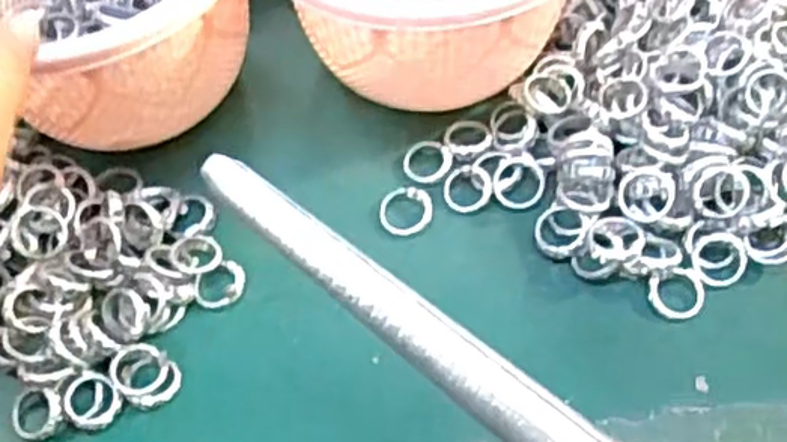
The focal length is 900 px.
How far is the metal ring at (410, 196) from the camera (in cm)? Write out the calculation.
Edge pixels: (378, 211), (433, 211)
True span ≈ 2.4 cm
Span in pixels = 433 - 378 = 55 px
Distance from the camera = focal length · true span / span in pixels = 900 · 2.4 / 55 = 39.3 cm
